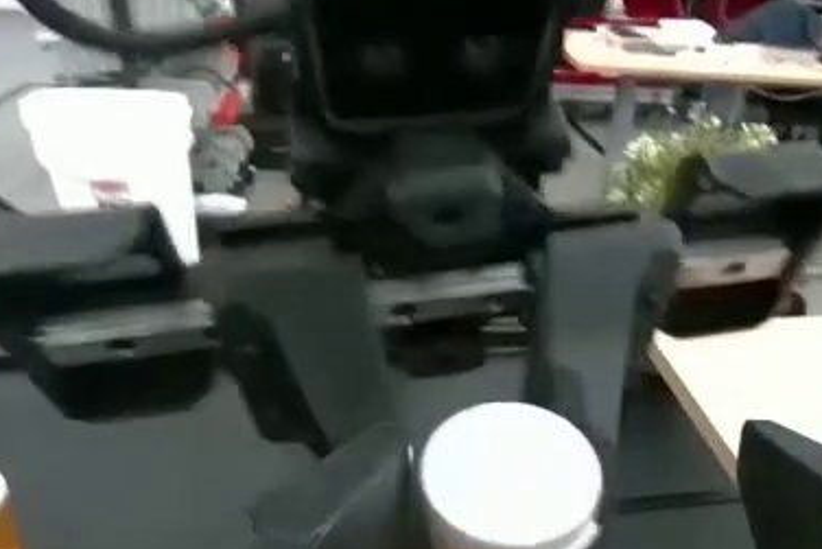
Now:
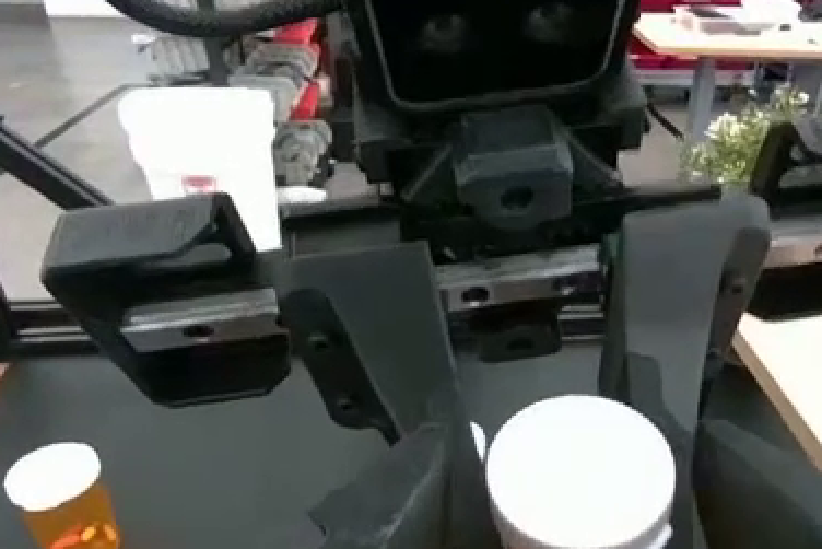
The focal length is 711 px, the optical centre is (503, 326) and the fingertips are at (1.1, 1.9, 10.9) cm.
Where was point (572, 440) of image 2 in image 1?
[502, 443]
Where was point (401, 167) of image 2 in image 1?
[333, 184]
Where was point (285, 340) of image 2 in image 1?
[210, 354]
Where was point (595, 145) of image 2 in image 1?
[522, 169]
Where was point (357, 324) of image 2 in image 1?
[289, 337]
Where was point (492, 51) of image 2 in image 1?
[426, 77]
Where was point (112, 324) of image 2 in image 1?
[28, 337]
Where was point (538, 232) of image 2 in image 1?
[467, 250]
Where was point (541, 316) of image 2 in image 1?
[466, 330]
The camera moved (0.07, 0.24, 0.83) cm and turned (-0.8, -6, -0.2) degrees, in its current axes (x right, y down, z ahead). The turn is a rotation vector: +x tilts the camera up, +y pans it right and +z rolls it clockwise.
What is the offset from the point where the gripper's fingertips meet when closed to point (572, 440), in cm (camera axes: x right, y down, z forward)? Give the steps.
Match in image 1: (502, 443)
Lens distortion: small
With the camera's turn undone = (502, 443) rotated by (0.8, 6, 0.2) degrees = (576, 434)
Parallax in y = 434 - 440 = -6 px, too small to triangulate
Estimated depth ~ 10.3 cm
Right of the camera = (x - centre x) * depth / focal length = (572 - 503) * 10.3 / 711 = 1.0 cm
Down from the camera = (y - centre y) * depth / focal length = (440 - 326) * 10.3 / 711 = 1.7 cm
Offset = (right, down, depth) - fingertips = (1.0, 1.7, 10.3) - (1.1, 1.9, 10.9) = (-0.1, -0.2, -0.6) cm
Between the fingers? yes
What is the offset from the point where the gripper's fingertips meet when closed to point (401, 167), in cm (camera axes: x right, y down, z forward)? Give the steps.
Match in image 1: (333, 184)
Lens distortion: small
With the camera's turn undone = (333, 184) rotated by (0.8, 6, 0.2) degrees = (410, 176)
Parallax in x = 410 - 401 = 9 px, too small to triangulate
Estimated depth ~ 14.2 cm
Right of the camera = (x - centre x) * depth / focal length = (401 - 503) * 14.2 / 711 = -2.0 cm
Down from the camera = (y - centre y) * depth / focal length = (167 - 326) * 14.2 / 711 = -3.2 cm
Offset = (right, down, depth) - fingertips = (-2.0, -3.2, 14.2) - (1.1, 1.9, 10.9) = (-3.1, -5.1, 3.3) cm
Between the fingers? no
